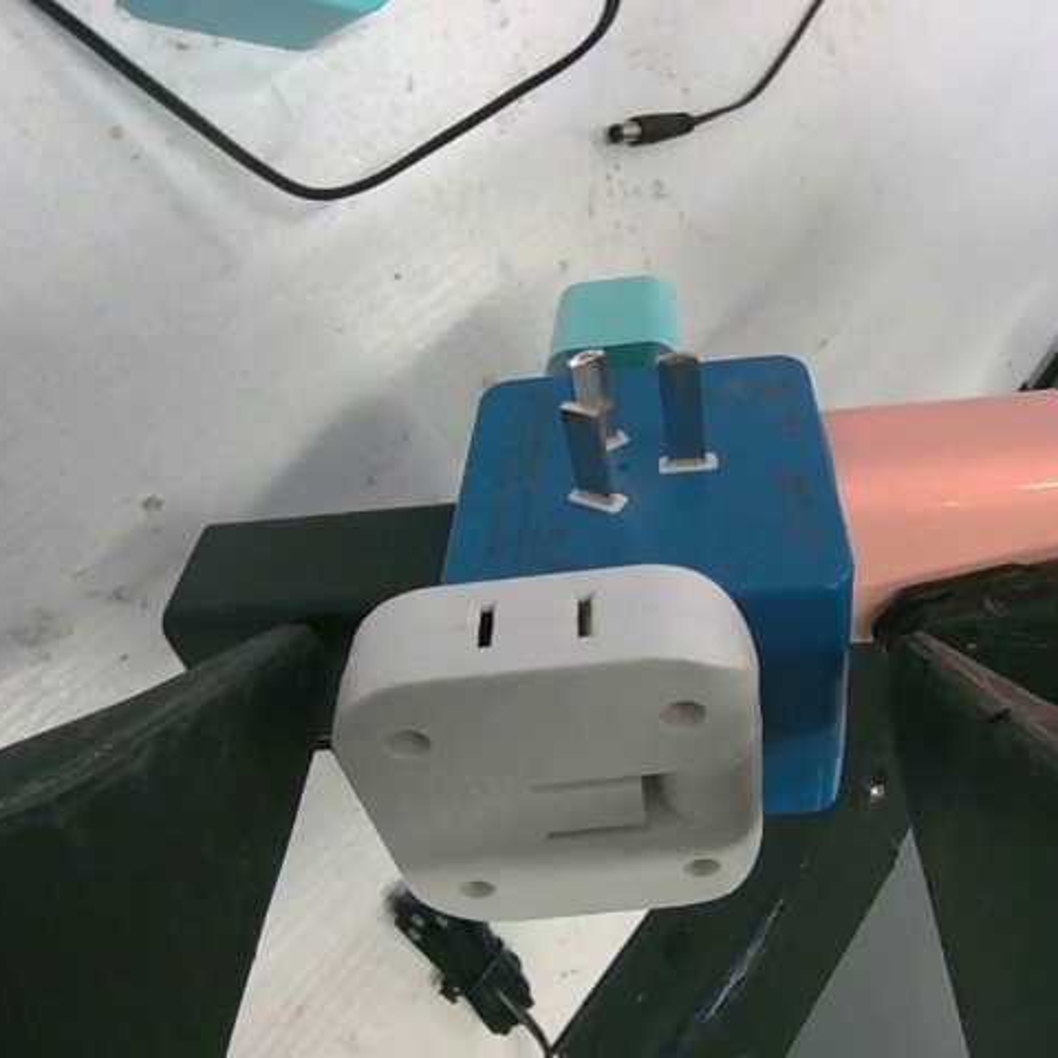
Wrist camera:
### I'd like to know the width of the white plug. (Unit: m) Tell me briefly.
About 0.054 metres across.

### Kindly provide the distance between the white plug seen at (547, 704) and the blue cube socket seen at (741, 519). (Unit: m) Tell me briefly.
It comes to 0.042 metres.

### For this photo, is the blue cube socket seen at (741, 519) or the white plug closer to the camera? Tell me briefly.
The white plug is in front.

